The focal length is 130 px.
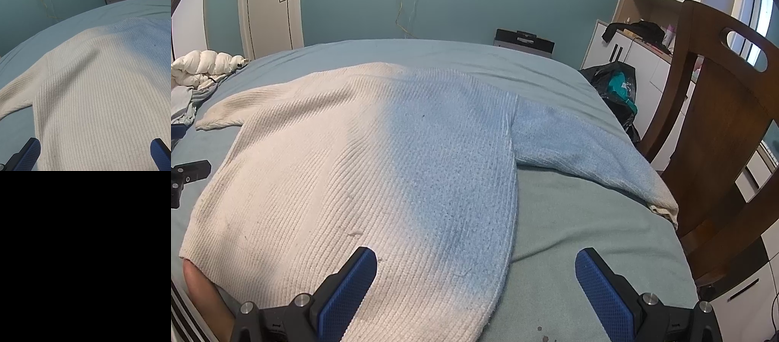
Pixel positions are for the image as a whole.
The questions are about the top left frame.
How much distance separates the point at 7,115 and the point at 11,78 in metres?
0.218

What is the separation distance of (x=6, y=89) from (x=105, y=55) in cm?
39.5

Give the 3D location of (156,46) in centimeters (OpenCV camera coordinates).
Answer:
(22.2, -13.2, 36.5)

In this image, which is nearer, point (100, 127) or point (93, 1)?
point (100, 127)

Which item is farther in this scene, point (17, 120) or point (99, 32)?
point (99, 32)

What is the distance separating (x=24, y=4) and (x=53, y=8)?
0.406 metres

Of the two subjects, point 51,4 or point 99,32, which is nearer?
point 99,32

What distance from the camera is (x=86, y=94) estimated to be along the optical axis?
0.336 m

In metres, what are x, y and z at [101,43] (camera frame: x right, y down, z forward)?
(0.054, -0.149, 0.445)

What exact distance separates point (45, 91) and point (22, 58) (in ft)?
1.379

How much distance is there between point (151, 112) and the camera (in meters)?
0.246

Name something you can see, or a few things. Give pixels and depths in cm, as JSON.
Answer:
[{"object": "blue bed sheet", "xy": [8, 72], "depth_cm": 63.1}, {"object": "white ribbed knit sweater", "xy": [115, 101], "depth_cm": 29.3}]

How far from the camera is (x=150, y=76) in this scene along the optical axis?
0.303 m

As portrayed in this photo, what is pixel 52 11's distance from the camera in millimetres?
1488

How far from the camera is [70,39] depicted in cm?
55.4

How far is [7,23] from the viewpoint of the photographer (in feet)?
4.717

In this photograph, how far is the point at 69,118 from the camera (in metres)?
0.306

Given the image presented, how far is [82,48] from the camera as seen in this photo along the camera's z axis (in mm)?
453
